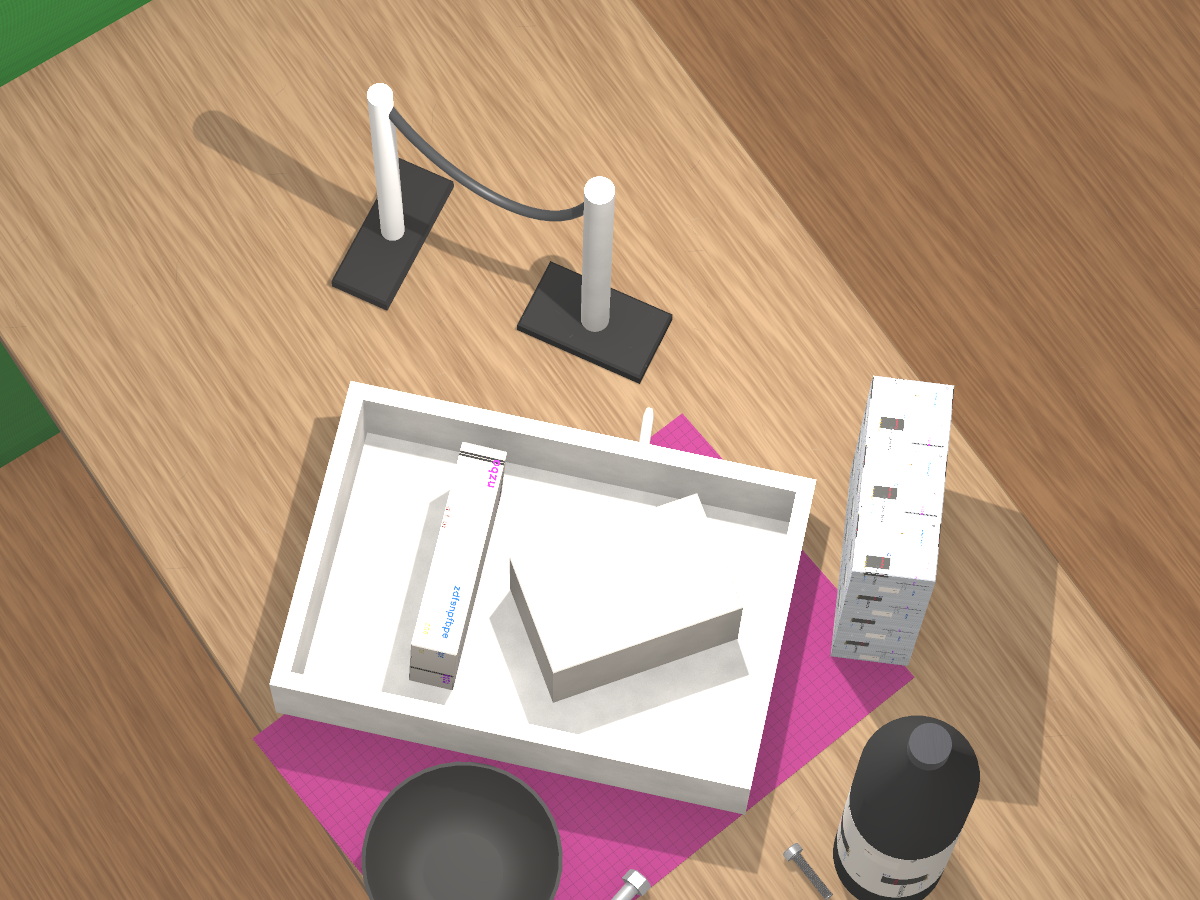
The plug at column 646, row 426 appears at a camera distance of 2.8 m.
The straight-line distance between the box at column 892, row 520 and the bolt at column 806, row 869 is 0.3 m.
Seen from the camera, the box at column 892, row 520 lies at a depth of 2.6 m.
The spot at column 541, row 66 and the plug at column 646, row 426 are 0.3 m apart.
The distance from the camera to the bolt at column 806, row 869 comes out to 2.7 m.
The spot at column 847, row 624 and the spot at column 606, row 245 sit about 0.3 m from each other.
